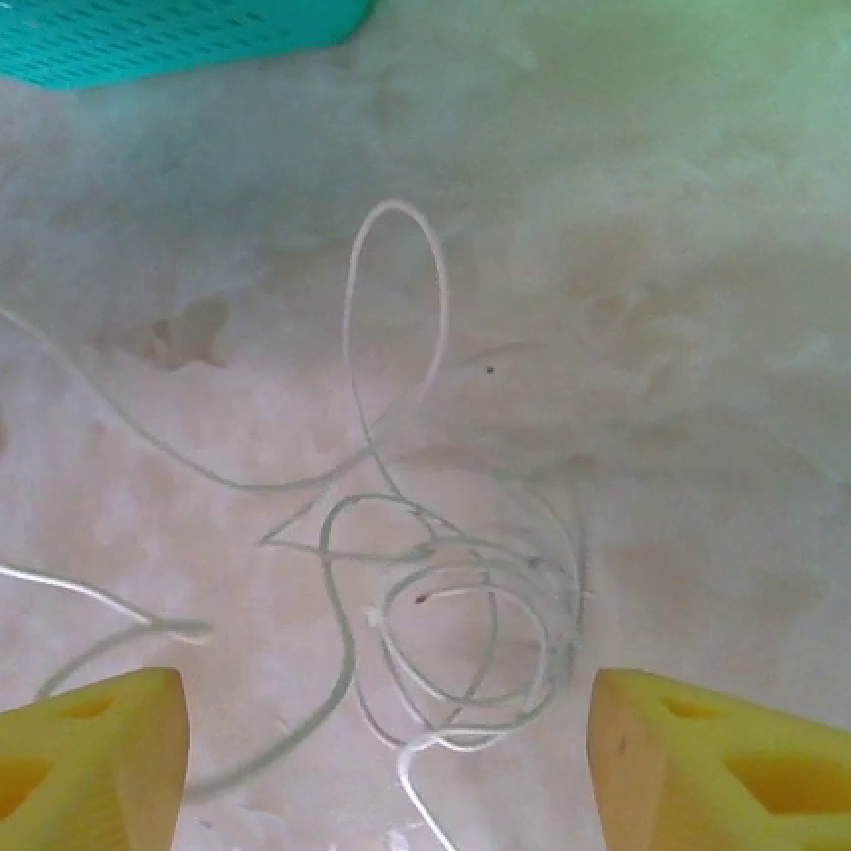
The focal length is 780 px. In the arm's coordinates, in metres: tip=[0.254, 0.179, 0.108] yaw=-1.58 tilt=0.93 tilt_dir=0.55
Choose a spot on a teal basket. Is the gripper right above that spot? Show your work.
Teal basket: pixel (42, 8)
Spot straight below the gripper: (642, 679)
Gap right in the picture: about -0.149 m
Gap up in the picture: about 0.205 m
Picture right, in the arm's axes = (cos(yaw), sin(yaw)) = (cos(-1.58), sin(-1.58)) = (-0.009, -1.000)
Picture up, in the arm's axes = (-sin(yaw), cos(yaw)) = (1.000, -0.009)
Move = gap right * picture right + gap up * picture up = -0.149 * (-0.009, -1.000) + 0.205 * (1.000, -0.009) = (0.206, 0.147) m
Target = tip + move = (0.254, 0.179) + (0.206, 0.147) = (0.460, 0.326) m
Distance to move = sqrt(0.206^2 + 0.147^2) = 0.253 m
Lined up (within 0.02 m)? 0.253 >= 0.02, so no
